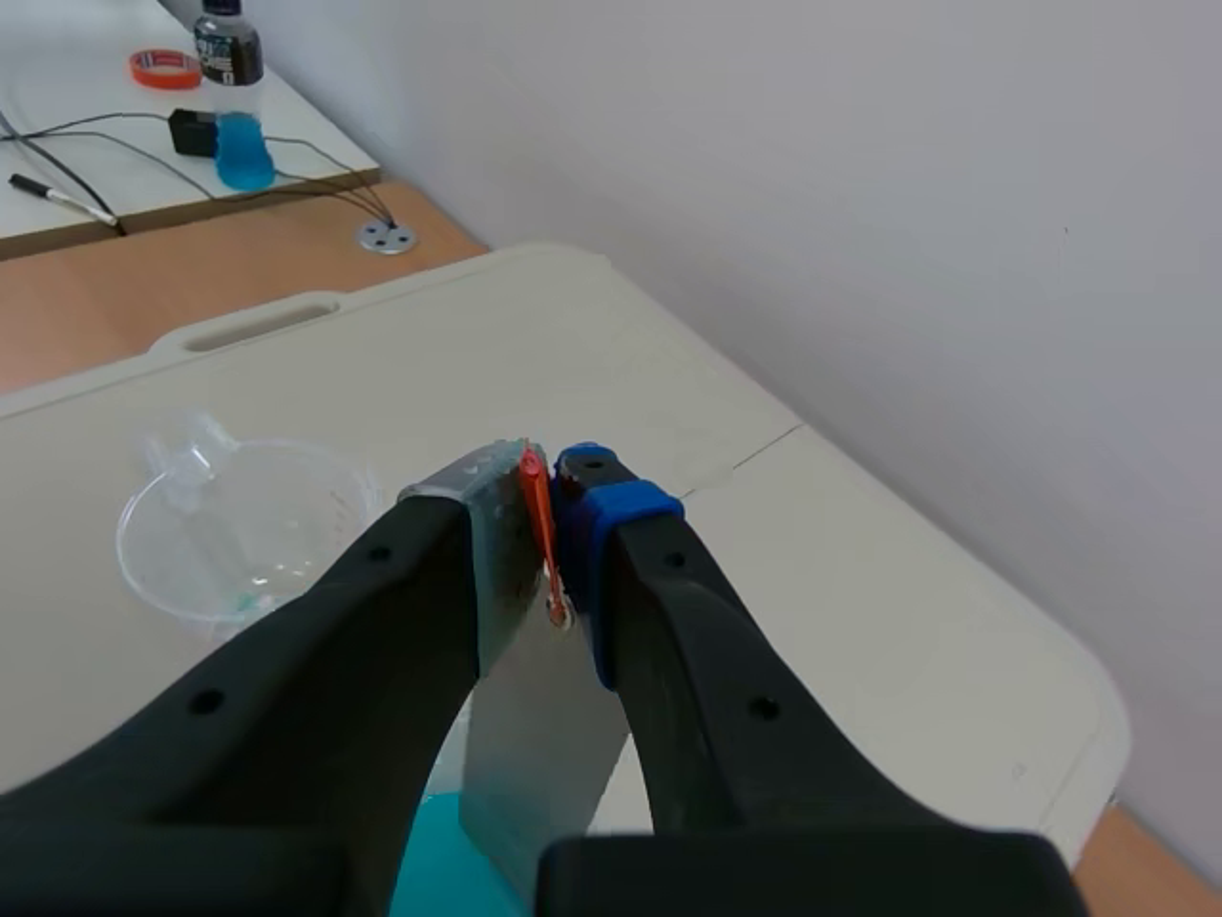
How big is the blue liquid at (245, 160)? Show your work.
Actual span: about 8.9 cm
Edge pixels: (245, 115), (245, 190)
Span in pixels = 190 - 115 = 75 px
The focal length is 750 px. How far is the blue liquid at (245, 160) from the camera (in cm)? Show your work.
Distance = focal length * actual span / span in pixels = 750 * 8.9 / 75 = 89.0 cm
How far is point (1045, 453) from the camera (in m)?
0.573
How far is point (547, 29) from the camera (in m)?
0.754
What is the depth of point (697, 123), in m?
0.675
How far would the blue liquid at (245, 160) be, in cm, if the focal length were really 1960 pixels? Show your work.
Distance = focal length * actual span / span in pixels = 1960 * 8.9 / 75 = 232.6 cm
